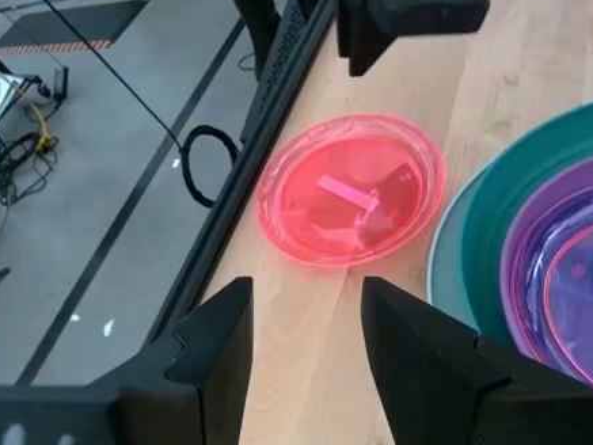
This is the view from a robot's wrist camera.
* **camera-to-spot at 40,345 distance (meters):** 1.58
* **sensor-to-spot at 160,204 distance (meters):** 1.81
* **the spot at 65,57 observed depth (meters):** 2.98
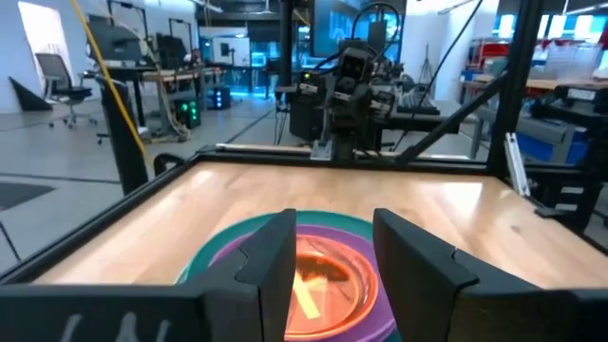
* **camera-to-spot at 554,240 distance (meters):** 0.47
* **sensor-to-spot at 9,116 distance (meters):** 5.30
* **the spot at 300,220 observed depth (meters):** 0.43
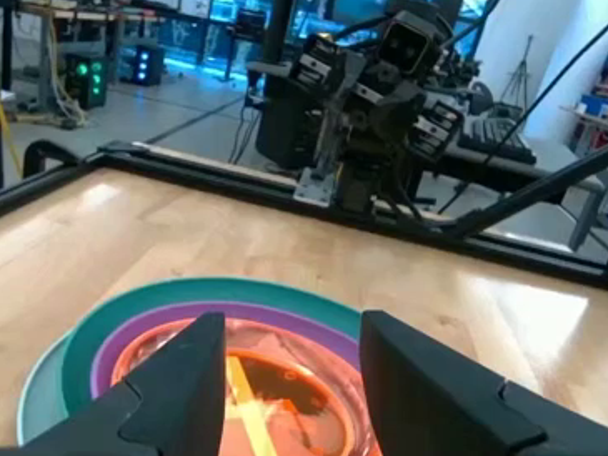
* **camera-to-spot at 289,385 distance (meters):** 0.34
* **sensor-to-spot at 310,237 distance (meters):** 0.69
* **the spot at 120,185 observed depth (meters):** 0.71
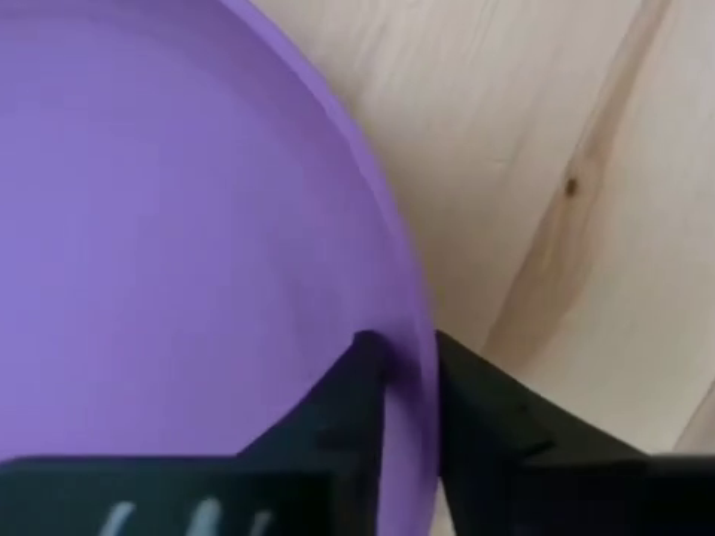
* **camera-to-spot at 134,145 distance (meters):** 0.10
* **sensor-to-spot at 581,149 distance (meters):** 0.10
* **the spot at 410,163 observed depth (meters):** 0.11
